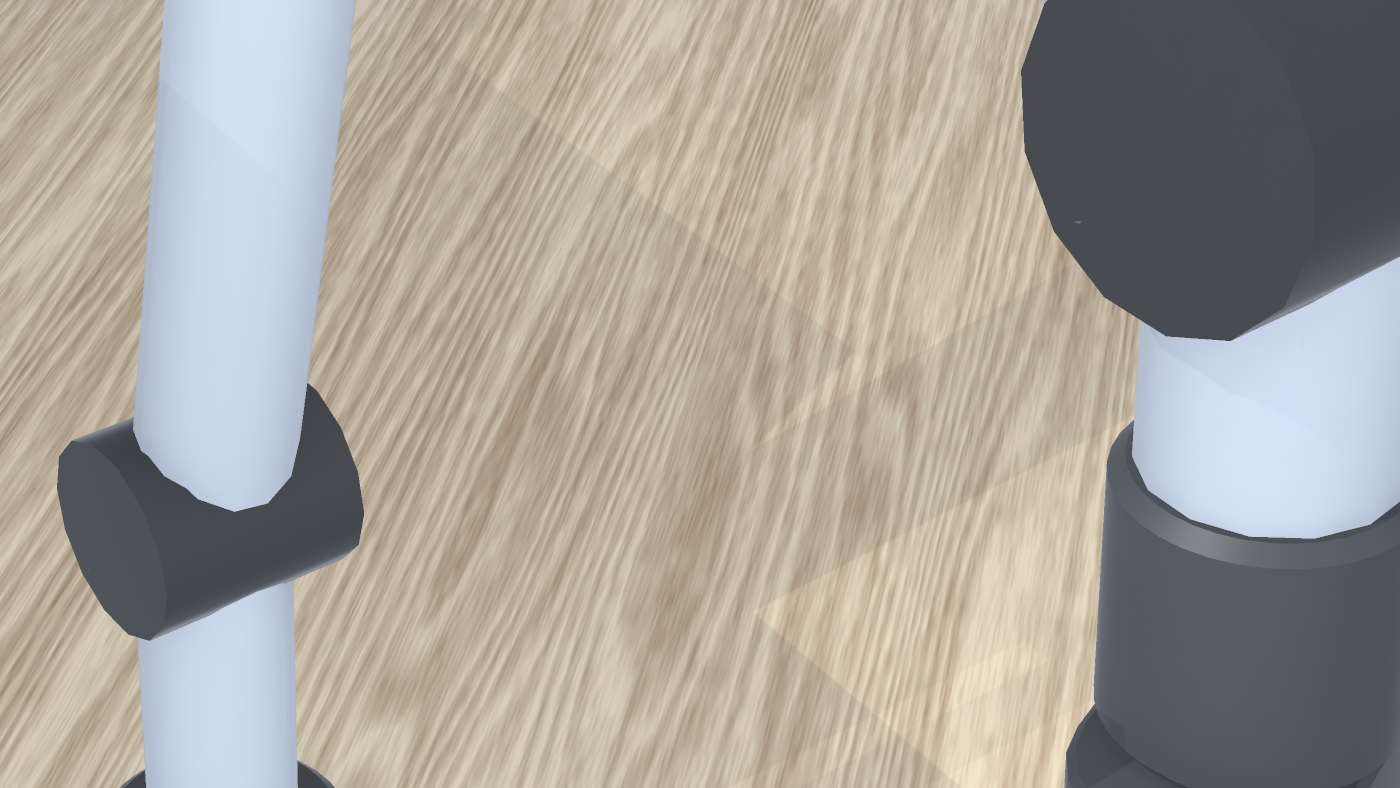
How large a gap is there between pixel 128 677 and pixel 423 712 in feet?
0.346

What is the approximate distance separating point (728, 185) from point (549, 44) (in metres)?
0.150

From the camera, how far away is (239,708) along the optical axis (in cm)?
90.2

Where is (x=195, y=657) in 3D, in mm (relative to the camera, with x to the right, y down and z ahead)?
(-149, 78, 887)

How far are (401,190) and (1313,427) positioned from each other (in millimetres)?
893

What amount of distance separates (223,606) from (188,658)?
0.079 feet

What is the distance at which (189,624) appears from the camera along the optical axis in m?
0.880

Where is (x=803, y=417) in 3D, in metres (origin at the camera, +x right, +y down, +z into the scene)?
(0.042, 0.010, 1.219)

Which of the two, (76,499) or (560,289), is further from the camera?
(560,289)

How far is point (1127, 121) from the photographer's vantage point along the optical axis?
464 mm

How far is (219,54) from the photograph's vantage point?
0.743m

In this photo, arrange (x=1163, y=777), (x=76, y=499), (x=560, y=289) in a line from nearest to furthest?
1. (x=1163, y=777)
2. (x=76, y=499)
3. (x=560, y=289)

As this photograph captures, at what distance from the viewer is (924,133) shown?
1.412m

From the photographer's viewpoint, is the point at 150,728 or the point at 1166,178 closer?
the point at 1166,178

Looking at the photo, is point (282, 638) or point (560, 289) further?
point (560, 289)

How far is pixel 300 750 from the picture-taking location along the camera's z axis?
103.8 cm

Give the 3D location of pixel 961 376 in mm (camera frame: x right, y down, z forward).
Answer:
(109, -7, 1249)

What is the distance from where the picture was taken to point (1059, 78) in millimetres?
473

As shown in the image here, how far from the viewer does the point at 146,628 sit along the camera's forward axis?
866mm

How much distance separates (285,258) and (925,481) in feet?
1.468

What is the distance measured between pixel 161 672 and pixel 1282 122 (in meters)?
0.533

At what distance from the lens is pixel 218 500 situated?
2.789ft

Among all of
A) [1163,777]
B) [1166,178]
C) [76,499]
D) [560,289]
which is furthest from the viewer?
[560,289]
